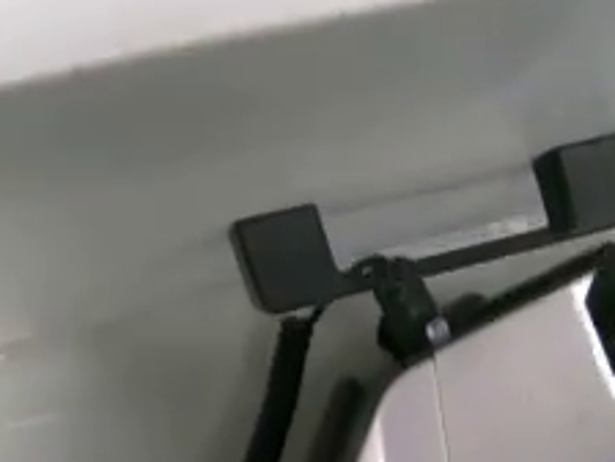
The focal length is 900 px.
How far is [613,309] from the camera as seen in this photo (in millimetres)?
124

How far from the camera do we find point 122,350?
0.68 meters

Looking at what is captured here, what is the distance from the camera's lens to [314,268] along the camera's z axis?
21.3cm

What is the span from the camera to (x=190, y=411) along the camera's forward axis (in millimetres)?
675
